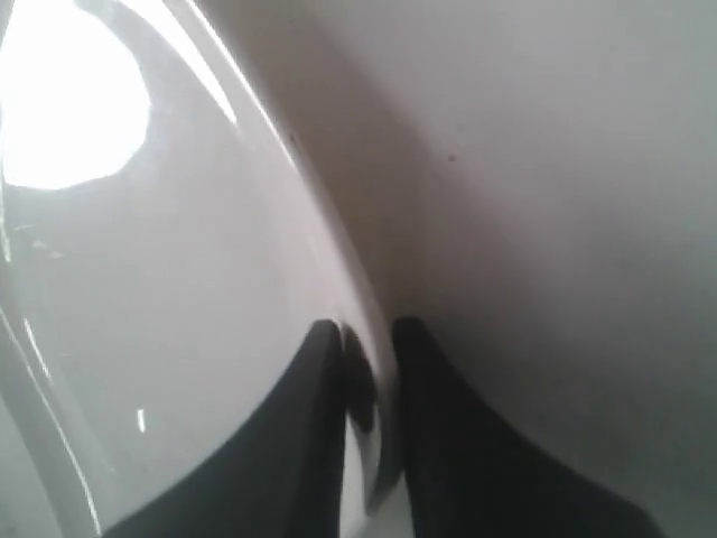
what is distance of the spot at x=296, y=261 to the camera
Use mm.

128 millimetres.

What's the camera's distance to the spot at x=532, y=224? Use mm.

103 millimetres.

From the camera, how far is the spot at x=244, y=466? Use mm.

77 millimetres.

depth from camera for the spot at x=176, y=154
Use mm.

140 millimetres.

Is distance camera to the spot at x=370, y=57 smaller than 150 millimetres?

Yes.

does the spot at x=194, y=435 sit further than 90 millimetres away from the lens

Yes.

